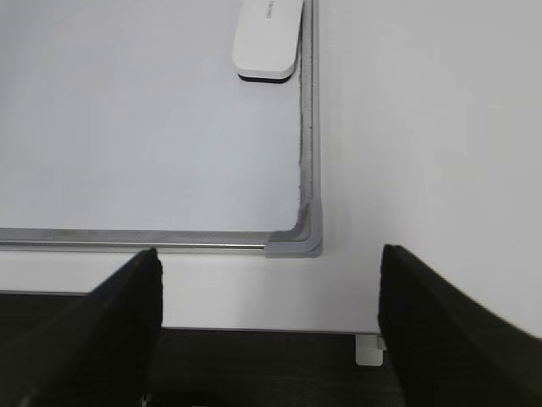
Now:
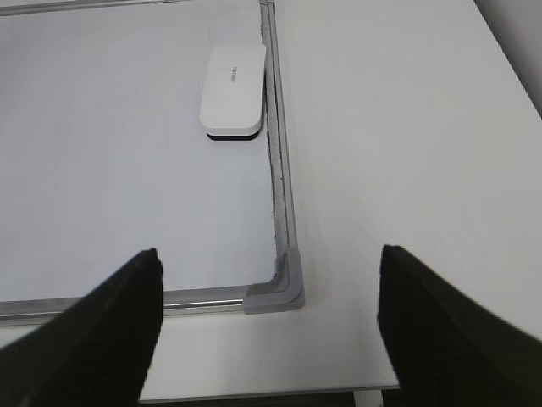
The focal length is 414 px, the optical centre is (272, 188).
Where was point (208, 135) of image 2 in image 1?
[240, 75]
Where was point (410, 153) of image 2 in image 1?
[446, 109]
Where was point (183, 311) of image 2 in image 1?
[208, 250]
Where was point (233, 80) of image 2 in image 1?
[268, 17]
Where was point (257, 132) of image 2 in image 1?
[289, 76]
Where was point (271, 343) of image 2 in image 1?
[288, 287]
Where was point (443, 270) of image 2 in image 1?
[463, 233]
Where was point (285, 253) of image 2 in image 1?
[308, 204]
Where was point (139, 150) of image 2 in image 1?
[169, 86]
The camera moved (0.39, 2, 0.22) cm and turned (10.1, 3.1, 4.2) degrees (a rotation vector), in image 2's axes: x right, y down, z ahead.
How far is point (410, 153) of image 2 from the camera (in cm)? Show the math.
Same point in image 1: (446, 109)
Lens distortion: small
Corrected for the turn = (446, 109) rotated by (-10.1, -3.1, -4.2) degrees = (414, 173)
Shift in y = 173 - 153 = 20 px
Pixels from centre = 173 - 188 = -15 px
Depth = (focal length · move down - pixels from centre · move ahead) / shift = (414 · 2 - (-15) · 0.22) / 20 = (828 - (-3.3)) / 20 = 831.3 / 20 = 41.6 cm
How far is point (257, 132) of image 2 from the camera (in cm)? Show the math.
Same point in image 1: (289, 76)
Lens distortion: small
Corrected for the turn = (289, 76) rotated by (-10.1, -3.1, -4.2) degrees = (261, 151)
Shift in y = 151 - 132 = 19 px
Pixels from centre = 151 - 188 = -37 px
Depth = (focal length · move down - pixels from centre · move ahead) / shift = (414 · 2 - (-37) · 0.22) / 19 = (828 - (-8.14)) / 19 = 836.14 / 19 = 44.0 cm
